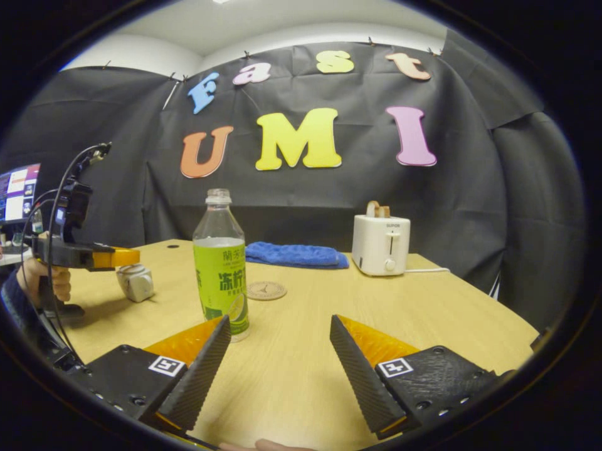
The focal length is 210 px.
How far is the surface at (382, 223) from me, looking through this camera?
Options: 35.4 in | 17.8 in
17.8 in
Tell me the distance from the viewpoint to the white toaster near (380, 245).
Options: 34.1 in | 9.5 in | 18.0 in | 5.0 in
18.0 in
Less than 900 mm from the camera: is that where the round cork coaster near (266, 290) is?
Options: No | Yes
Yes
